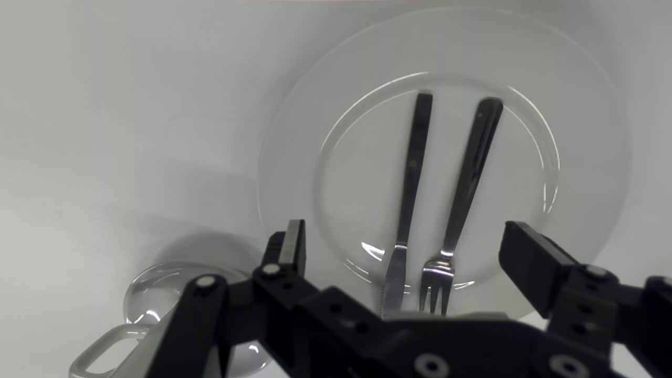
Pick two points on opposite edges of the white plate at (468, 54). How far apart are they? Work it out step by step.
Actual size ≈ 26.6 cm
Edge pixels: (263, 149), (629, 170)
Apparent size = √((629 − 263)² + (170 − 149)²) = 367 px
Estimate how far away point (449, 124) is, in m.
0.255
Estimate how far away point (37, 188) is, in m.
0.302
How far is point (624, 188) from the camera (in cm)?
26.8
